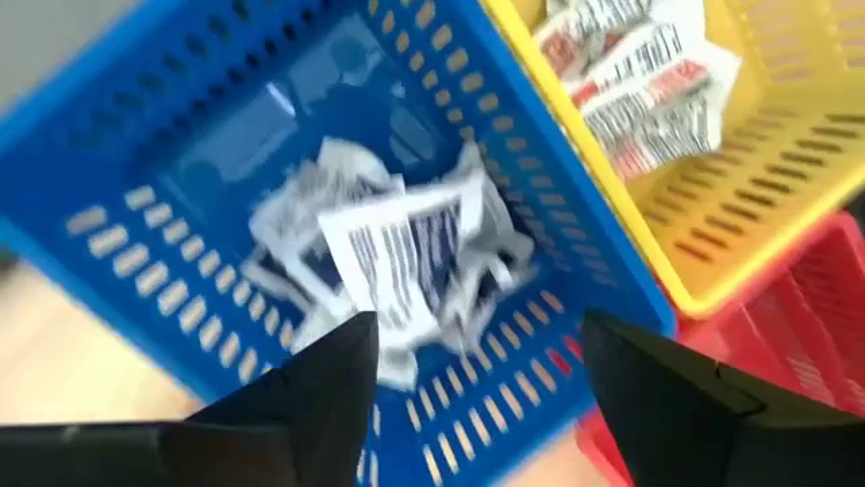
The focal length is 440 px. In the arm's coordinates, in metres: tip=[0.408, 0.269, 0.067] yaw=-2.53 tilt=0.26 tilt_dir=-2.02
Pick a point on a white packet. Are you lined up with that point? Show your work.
White packet: pixel (398, 237)
Where the gripper would land: (450, 292)
Gap right in the image ~ -0.015 m
Gap up in the image ~ 0.018 m
Image right, in the arm's axes = (cos(yaw), sin(yaw)) = (cos(-2.53), sin(-2.53)) = (-0.819, -0.574)
Image up, in the arm's axes = (-sin(yaw), cos(yaw)) = (0.574, -0.819)
Move = gap right * image right + gap up * image up = -0.015 * (-0.819, -0.574) + 0.018 * (0.574, -0.819) = (0.023, -0.006) m
New position = tip + move = (0.408, 0.269) + (0.023, -0.006) = (0.431, 0.263) m
Length of the move = sqrt(0.023**2 + (-0.006)**2) = 0.024 m
Lined up (within 0.02 m)? 0.024 >= 0.02, so no
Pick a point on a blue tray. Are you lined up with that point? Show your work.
Blue tray: pixel (160, 135)
Where the gripper would land: (450, 292)
Gap right in the image ~ -0.082 m
Gap up in the image ~ 0.047 m
Image right, in the arm's axes = (cos(yaw), sin(yaw)) = (cos(-2.53), sin(-2.53)) = (-0.819, -0.574)
Image up, in the arm's axes = (-sin(yaw), cos(yaw)) = (0.574, -0.819)
Move = gap right * image right + gap up * image up = -0.082 * (-0.819, -0.574) + 0.047 * (0.574, -0.819) = (0.094, 0.009) m
New position = tip + move = (0.408, 0.269) + (0.094, 0.009) = (0.502, 0.278) m
Length of the move = sqrt(0.094**2 + 0.009**2) = 0.094 m
Lined up (within 0.02 m)? 0.094 >= 0.02, so no
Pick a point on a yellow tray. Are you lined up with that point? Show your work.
Yellow tray: pixel (717, 211)
Where the gripper would land: (450, 292)
Gap right in the image ~ 0.096 m
Gap up in the image ~ 0.022 m
Image right, in the arm's axes = (cos(yaw), sin(yaw)) = (cos(-2.53), sin(-2.53)) = (-0.819, -0.574)
Image up, in the arm's axes = (-sin(yaw), cos(yaw)) = (0.574, -0.819)
Move = gap right * image right + gap up * image up = 0.096 * (-0.819, -0.574) + 0.022 * (0.574, -0.819) = (-0.066, -0.073) m
New position = tip + move = (0.408, 0.269) + (-0.066, -0.073) = (0.342, 0.196) m
Length of the move = sqrt((-0.066)**2 + (-0.073)**2) = 0.098 m
Lined up (within 0.02 m)? 0.098 >= 0.02, so no
